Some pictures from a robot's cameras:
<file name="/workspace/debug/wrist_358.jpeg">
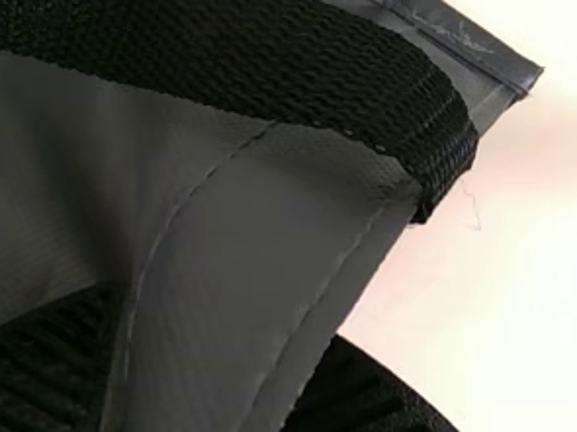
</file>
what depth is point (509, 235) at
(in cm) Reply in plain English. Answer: Close to 45.2 cm.
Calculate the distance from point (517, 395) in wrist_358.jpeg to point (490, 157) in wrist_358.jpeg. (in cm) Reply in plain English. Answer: The distance is about 13.7 cm.
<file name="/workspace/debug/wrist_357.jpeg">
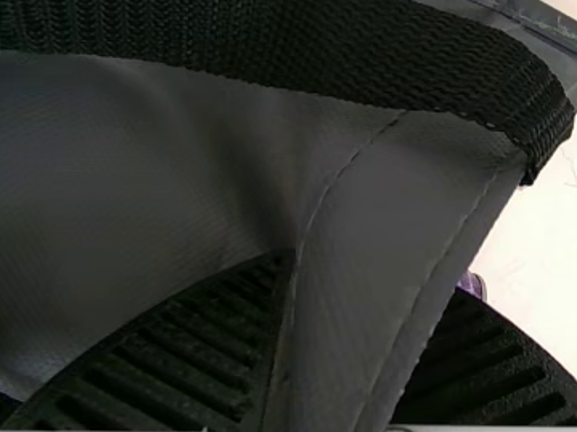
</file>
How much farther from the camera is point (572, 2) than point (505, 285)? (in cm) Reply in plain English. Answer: Point (572, 2) is 6.0 cm farther back.
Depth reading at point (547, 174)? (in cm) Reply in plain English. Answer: 40.3 cm from the camera.
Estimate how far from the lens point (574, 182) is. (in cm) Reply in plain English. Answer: Around 40.7 cm.
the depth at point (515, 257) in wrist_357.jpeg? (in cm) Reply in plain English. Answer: The camera is 38.3 cm from point (515, 257) in wrist_357.jpeg.
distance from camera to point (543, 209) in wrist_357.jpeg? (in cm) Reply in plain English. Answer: It's roughly 39.6 cm from the lens.
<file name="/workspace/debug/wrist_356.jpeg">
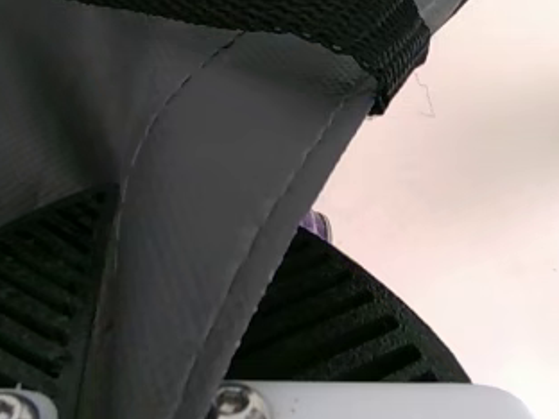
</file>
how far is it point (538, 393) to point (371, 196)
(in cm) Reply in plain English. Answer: About 16.3 cm, straight-line.
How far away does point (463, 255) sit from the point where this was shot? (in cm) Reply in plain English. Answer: Roughly 43.7 cm from the viewpoint.
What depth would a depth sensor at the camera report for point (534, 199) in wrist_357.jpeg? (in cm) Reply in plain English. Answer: 39.6 cm from the camera.
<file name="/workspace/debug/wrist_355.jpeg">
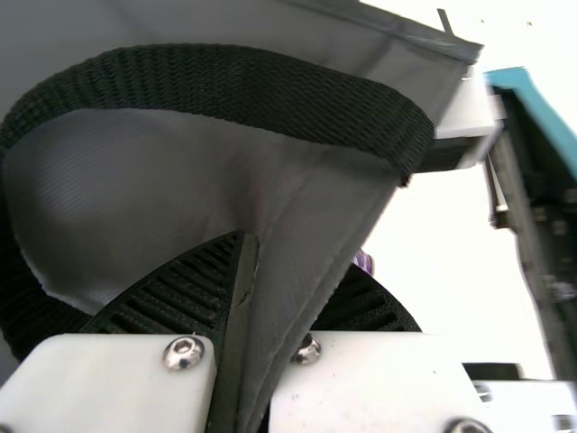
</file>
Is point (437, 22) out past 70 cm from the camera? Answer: No.
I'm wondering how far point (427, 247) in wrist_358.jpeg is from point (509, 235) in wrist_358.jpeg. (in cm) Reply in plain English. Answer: Roughly 6.1 cm in a straight line.
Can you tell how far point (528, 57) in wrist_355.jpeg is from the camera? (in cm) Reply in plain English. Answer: Around 60.6 cm.
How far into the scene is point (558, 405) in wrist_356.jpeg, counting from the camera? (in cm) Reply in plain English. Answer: Point (558, 405) in wrist_356.jpeg sits about 45.9 cm away.
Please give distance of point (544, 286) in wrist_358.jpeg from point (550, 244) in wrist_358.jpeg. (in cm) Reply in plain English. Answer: Just about 2.6 cm.
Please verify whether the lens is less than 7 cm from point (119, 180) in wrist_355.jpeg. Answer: No.
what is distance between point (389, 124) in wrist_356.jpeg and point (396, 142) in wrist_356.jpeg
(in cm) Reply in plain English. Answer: roughly 1.1 cm
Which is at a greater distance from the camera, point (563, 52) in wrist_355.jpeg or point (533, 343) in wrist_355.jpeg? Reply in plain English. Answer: Point (563, 52) in wrist_355.jpeg, it's more distant.
